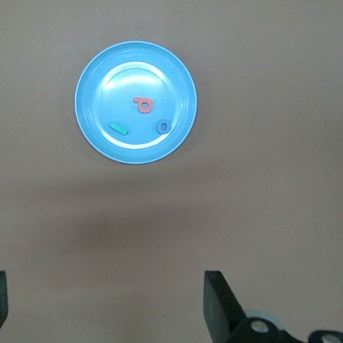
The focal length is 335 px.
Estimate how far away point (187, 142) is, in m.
0.574
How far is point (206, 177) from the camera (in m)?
0.583
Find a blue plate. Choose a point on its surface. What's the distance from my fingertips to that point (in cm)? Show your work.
Where the fingertips would meet: pixel (106, 278), depth ≈ 16.4 cm
Blue plate: pixel (98, 79), depth ≈ 54.7 cm
Ahead = object depth - fingertip depth = 54.7 - 16.4 = 38.3 cm
Right of the fingertips ≈ -3.7 cm
Down from the fingertips ≈ -18.0 cm
Total distance = √(ahead² + right² + down²) = √(38.3² + (-3.7)² + (-18.0)²) = 42.5 cm
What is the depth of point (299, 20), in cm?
55.2
